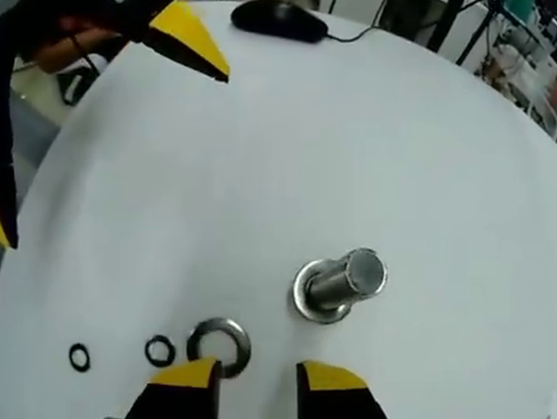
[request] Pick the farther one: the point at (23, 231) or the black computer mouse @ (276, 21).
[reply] black computer mouse @ (276, 21)
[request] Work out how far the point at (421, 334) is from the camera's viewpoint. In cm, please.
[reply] 14.5
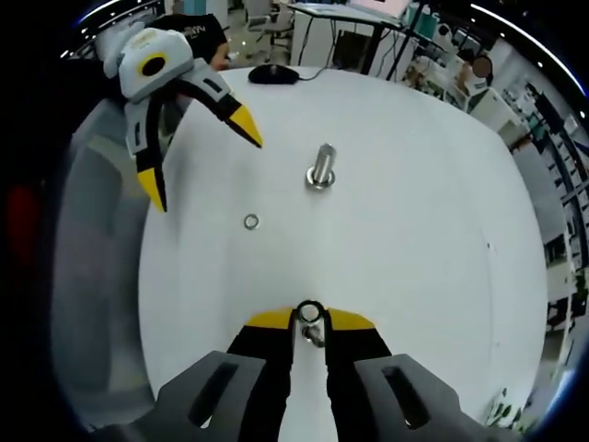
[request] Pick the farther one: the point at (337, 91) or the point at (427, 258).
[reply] point at (337, 91)
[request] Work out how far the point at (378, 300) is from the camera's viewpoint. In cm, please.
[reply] 20.5
